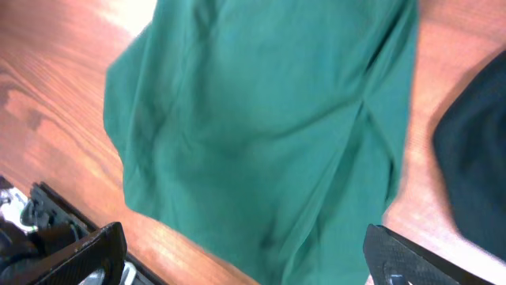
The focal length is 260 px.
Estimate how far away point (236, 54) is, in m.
0.365
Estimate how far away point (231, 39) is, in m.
0.371
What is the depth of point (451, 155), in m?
0.276
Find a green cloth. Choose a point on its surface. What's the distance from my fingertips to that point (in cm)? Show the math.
Where the fingertips would meet: at (249, 236), depth ~ 9.5 cm
Green cloth: at (258, 86), depth ~ 35.6 cm
Forward = object depth - fingertip depth = 35.6 - 9.5 = 26.1 cm
Right of the fingertips ~ 1.2 cm
Down from the fingertips ~ -11.1 cm
Distance = sqrt(forward**2 + right**2 + down**2) = sqrt(26.1**2 + 1.2**2 + (-11.1)**2) = 28.4 cm
